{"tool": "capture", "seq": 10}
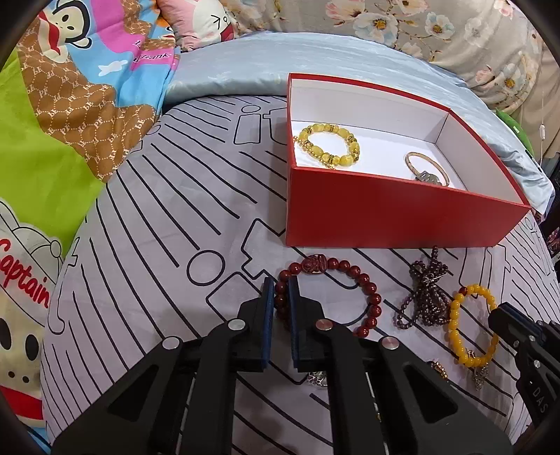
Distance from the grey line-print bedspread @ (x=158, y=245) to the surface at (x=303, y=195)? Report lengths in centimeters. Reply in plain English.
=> As the crow flies, the surface at (x=303, y=195) to the grey line-print bedspread @ (x=158, y=245) is 11.1 centimetres.
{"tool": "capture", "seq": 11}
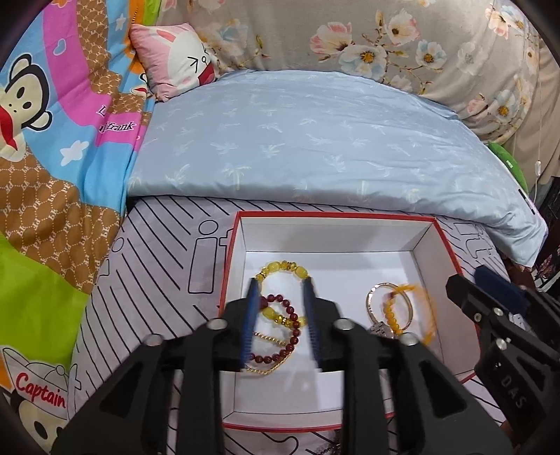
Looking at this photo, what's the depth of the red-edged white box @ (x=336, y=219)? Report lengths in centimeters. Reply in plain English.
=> Along the camera's viewing axis, the red-edged white box @ (x=336, y=219) is 21.1 centimetres out.
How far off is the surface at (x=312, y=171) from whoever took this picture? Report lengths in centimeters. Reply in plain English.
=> In camera coordinates, the surface at (x=312, y=171) has a depth of 30.0 centimetres.
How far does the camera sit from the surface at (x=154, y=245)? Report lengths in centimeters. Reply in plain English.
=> The distance from the camera to the surface at (x=154, y=245) is 24.7 centimetres.
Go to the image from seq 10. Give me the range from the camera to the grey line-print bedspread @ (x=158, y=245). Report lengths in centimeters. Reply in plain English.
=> The grey line-print bedspread @ (x=158, y=245) appears at a camera distance of 14.0 centimetres.
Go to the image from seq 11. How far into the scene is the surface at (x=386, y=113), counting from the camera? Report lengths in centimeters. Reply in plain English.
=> The surface at (x=386, y=113) lies at roughly 55.7 centimetres from the camera.
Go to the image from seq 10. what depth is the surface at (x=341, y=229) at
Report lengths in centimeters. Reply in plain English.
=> From the look of it, the surface at (x=341, y=229) is 12.5 centimetres from the camera.
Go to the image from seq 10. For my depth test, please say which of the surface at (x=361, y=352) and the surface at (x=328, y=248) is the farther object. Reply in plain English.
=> From the camera's viewpoint, the farther of the surface at (x=361, y=352) and the surface at (x=328, y=248) is the surface at (x=328, y=248).
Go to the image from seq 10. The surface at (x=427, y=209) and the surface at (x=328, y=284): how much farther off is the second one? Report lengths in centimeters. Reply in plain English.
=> Relative to the camera, the surface at (x=328, y=284) is deeper than the surface at (x=427, y=209) by 2.7 centimetres.
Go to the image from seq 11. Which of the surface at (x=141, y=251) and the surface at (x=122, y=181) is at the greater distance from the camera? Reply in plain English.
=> Ranking the surface at (x=141, y=251) and the surface at (x=122, y=181) by depth, the farther comes out as the surface at (x=122, y=181).
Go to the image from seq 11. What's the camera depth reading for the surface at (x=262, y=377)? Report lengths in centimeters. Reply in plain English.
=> The surface at (x=262, y=377) has a depth from the camera of 15.8 centimetres.
